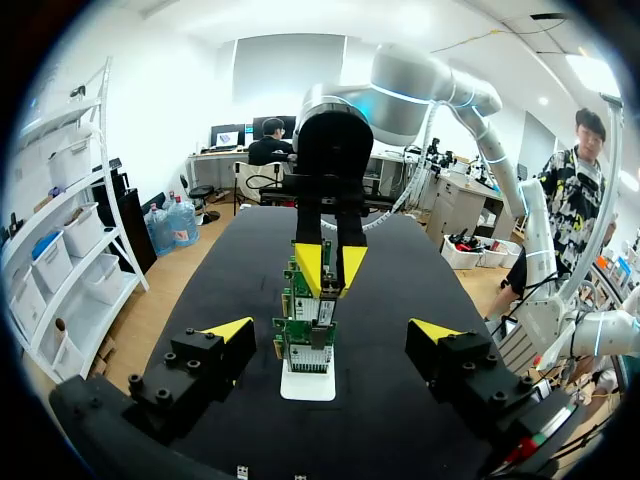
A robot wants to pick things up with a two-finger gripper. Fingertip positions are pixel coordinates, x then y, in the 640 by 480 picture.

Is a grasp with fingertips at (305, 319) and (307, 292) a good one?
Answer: Yes

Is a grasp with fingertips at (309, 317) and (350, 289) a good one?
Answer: Yes

